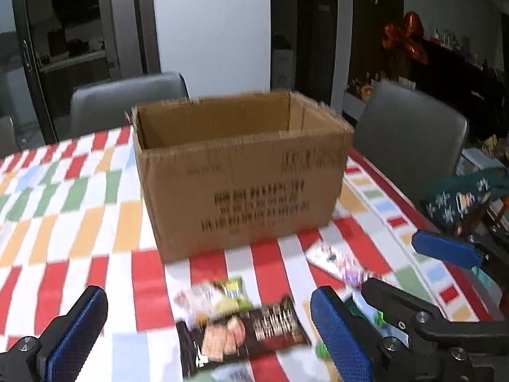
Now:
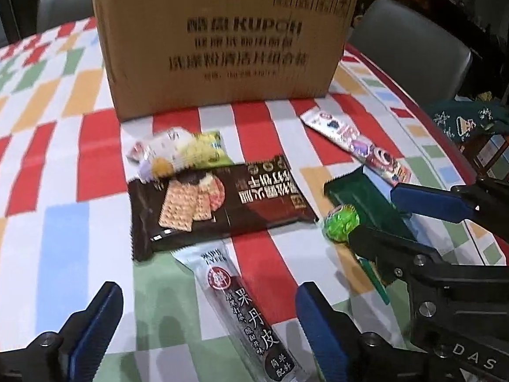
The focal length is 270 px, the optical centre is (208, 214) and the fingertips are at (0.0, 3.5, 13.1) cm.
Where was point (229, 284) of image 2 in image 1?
out of view
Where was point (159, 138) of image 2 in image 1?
[199, 298]
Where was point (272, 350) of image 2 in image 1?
out of view
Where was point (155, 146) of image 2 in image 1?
[197, 304]
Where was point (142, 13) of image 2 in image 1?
[179, 194]
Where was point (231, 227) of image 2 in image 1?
[249, 355]
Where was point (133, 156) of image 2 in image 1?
[178, 301]
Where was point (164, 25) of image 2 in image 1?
[197, 200]
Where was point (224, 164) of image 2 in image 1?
[245, 308]
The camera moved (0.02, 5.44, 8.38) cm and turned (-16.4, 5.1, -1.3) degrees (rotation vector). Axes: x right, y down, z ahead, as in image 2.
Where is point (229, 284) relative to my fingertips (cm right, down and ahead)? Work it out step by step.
In image 1: out of view, so can't triangulate
Depth by eye ~ 14.2 cm
Right of the camera = (x - centre x) * depth / focal length = (229 - 208) * 14.2 / 270 = 1.1 cm
Down from the camera = (y - centre y) * depth / focal length = (284 - 214) * 14.2 / 270 = 3.7 cm
From the fingertips = (right, down, depth) - fingertips = (1.1, 3.7, 14.2) - (0.0, 3.5, 13.1) = (1.1, 0.2, 1.1) cm
Between the fingers? maybe
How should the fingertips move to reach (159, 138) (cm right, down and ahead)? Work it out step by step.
In image 1: (199, 298)
Lens distortion: too large to triangulate
Depth by eye ~ 16.6 cm
Right of the camera ~ -3.2 cm
Down from the camera ~ -4.8 cm
From the fingertips = (right, down, depth) - fingertips = (-3.2, -4.8, 16.6) - (0.0, 3.5, 13.1) = (-3.2, -8.3, 3.5) cm
Between the fingers? no
